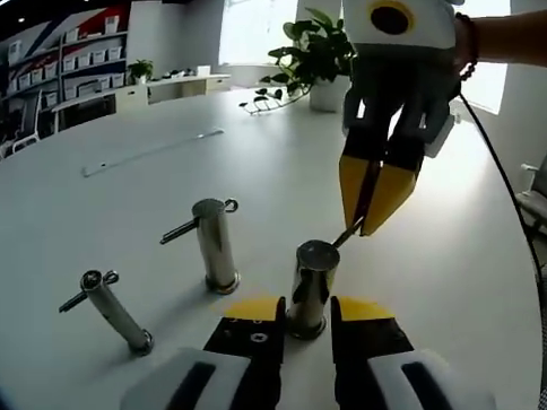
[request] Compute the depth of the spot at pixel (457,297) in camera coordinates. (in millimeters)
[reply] Around 142 millimeters
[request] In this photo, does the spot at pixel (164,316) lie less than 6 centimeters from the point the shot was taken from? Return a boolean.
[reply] False
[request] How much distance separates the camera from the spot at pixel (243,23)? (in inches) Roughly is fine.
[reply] Around 120 inches
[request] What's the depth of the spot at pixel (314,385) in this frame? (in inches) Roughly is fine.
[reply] Around 4 inches
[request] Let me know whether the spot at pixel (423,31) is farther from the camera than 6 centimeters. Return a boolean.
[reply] True
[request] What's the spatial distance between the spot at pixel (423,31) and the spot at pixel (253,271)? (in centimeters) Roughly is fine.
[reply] Around 20 centimeters
